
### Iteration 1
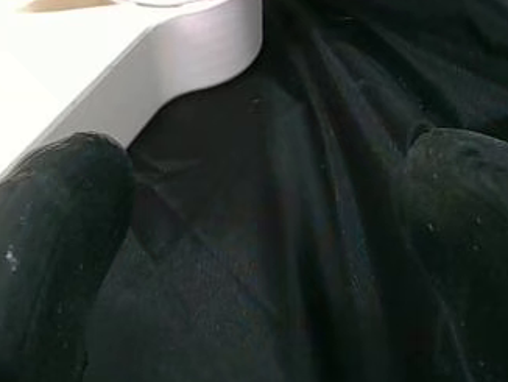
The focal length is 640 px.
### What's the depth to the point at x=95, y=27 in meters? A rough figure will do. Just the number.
0.19

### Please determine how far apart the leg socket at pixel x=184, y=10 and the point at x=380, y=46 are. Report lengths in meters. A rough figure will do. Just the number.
0.08


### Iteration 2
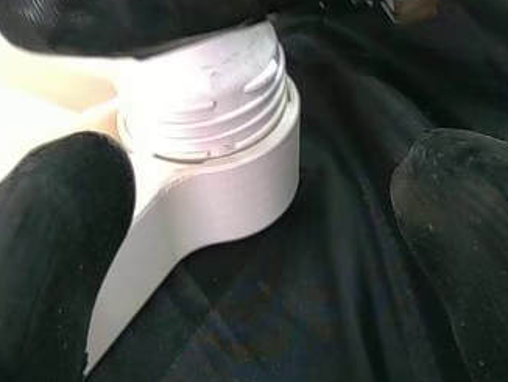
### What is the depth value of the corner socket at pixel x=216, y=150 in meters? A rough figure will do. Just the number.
0.17

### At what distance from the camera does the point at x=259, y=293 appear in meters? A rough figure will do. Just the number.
0.19

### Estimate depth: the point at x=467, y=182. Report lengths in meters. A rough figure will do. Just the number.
0.08

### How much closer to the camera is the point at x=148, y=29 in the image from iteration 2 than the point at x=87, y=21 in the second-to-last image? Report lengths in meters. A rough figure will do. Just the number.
0.08

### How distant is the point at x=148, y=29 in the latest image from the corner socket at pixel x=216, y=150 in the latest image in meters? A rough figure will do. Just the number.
0.06

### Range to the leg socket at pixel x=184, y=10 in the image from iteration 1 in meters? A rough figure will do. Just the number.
0.19

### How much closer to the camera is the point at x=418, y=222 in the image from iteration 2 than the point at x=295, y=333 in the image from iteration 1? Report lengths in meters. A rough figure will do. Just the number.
0.08

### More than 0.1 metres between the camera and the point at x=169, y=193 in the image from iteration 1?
Yes

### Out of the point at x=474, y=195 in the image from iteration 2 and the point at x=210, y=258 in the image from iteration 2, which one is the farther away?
point at x=210, y=258 in the image from iteration 2

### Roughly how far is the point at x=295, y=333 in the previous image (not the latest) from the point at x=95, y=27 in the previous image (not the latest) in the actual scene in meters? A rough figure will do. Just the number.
0.11

